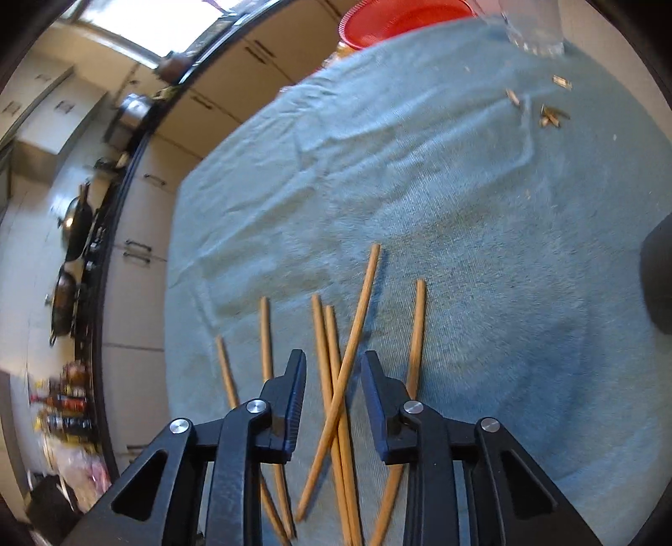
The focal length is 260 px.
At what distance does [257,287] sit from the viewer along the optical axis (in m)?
0.234

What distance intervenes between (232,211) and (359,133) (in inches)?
6.78

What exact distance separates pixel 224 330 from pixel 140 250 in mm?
925

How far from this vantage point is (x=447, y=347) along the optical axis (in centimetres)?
14.2

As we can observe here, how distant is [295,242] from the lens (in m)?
0.221

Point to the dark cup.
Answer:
(660, 277)

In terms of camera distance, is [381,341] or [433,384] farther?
[381,341]

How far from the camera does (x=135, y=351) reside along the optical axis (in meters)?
0.722

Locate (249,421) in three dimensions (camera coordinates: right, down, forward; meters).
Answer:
(-0.026, 0.041, 0.071)

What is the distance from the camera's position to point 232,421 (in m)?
0.070

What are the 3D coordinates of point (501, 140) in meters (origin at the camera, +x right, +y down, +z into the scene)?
(0.131, -0.115, 0.140)

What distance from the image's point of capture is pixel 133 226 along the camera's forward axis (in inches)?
32.74

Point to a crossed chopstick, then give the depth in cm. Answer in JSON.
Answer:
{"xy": [357, 328], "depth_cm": 16.7}

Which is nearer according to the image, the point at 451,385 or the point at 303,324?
the point at 451,385

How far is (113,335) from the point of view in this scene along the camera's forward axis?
656mm

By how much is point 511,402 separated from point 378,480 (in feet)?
0.338

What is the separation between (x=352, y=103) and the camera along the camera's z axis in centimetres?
22.5

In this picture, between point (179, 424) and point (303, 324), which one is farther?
point (303, 324)

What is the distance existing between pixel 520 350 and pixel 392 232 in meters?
0.117
